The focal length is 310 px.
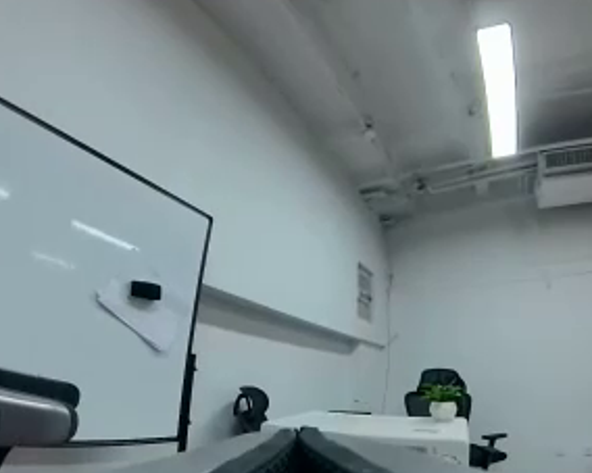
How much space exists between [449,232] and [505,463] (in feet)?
8.230

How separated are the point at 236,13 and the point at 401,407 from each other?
3674 millimetres

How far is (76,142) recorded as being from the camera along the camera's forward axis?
856 mm

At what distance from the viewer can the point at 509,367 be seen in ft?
8.260

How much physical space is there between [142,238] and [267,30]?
1601 mm

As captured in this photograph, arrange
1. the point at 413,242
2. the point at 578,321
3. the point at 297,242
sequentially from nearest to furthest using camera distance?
the point at 297,242 < the point at 578,321 < the point at 413,242

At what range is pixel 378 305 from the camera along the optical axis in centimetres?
319.9

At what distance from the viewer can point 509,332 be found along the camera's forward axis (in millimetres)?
2647

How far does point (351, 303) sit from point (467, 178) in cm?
176.7

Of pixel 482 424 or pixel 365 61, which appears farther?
pixel 482 424

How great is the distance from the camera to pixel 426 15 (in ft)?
5.949

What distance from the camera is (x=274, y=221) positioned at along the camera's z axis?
1915 mm

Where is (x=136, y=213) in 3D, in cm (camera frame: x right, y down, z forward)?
(-53.4, -8.4, 100.0)

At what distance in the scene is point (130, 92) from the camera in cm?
120.6

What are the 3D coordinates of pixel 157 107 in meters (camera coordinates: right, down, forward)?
(-0.616, -0.587, 1.318)

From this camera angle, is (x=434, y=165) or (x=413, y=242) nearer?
(x=434, y=165)

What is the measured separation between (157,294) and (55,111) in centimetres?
74.5

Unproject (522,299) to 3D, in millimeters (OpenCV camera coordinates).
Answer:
(2270, 582, 2695)

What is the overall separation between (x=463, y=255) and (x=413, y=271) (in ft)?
1.937

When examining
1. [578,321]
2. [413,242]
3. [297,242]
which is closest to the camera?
[297,242]

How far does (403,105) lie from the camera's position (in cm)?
251.7

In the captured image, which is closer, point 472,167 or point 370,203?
point 472,167

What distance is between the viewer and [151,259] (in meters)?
1.014
